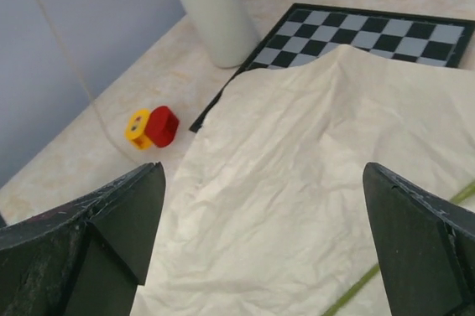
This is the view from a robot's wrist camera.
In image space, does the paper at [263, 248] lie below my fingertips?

yes

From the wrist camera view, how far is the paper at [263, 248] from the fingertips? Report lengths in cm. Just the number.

28.3

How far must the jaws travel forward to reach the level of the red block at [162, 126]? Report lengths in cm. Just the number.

27.9

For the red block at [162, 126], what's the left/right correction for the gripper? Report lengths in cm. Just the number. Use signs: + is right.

-16.4

